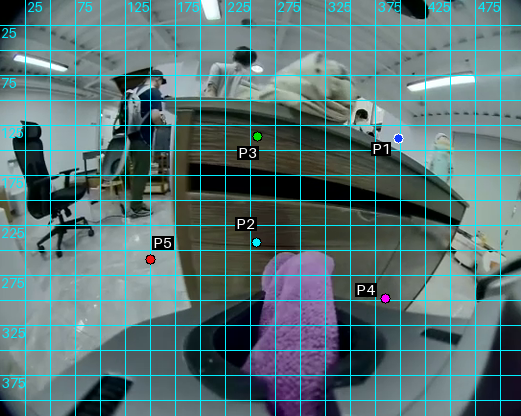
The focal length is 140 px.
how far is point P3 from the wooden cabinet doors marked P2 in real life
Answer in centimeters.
It's about 11.9 centimeters.
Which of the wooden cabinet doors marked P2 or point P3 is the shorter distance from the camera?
That would be point P3.
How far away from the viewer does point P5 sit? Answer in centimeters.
Its depth is about 89.9 centimeters.
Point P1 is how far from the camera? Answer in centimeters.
Its depth is about 281.6 centimeters.
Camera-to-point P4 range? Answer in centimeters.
27.9 centimeters or so.
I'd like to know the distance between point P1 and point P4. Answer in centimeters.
Roughly 481.9 centimeters.
